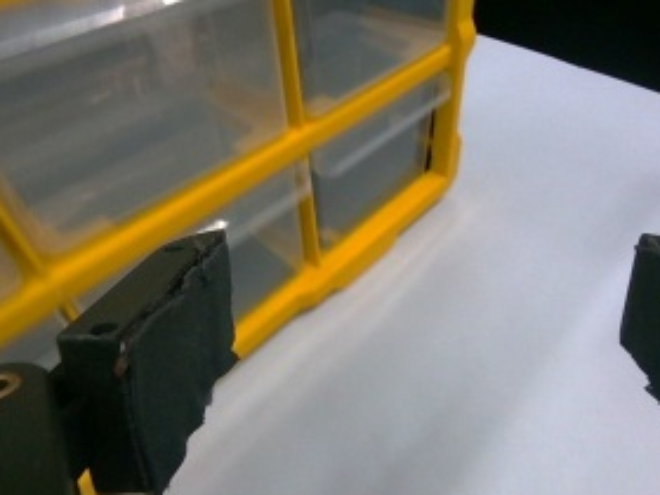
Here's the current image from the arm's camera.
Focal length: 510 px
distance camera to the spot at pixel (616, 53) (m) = 1.156
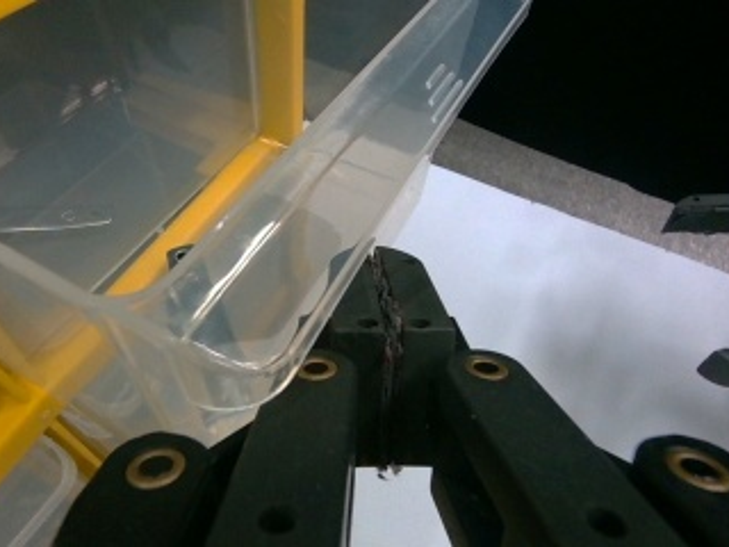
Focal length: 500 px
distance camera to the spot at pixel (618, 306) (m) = 0.427
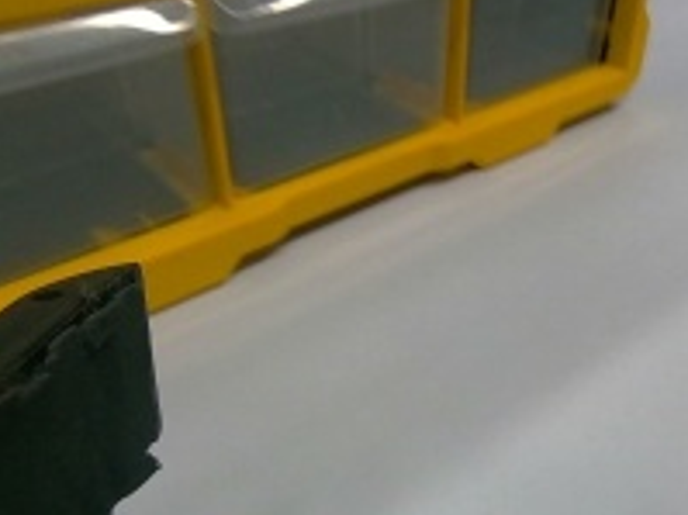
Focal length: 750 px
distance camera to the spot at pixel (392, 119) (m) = 0.333
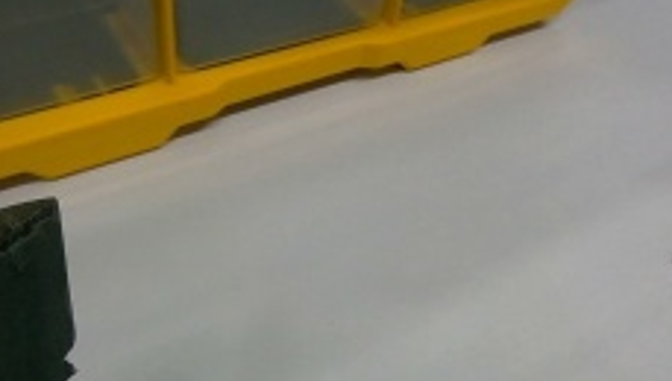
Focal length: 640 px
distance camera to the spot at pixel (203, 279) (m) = 0.236
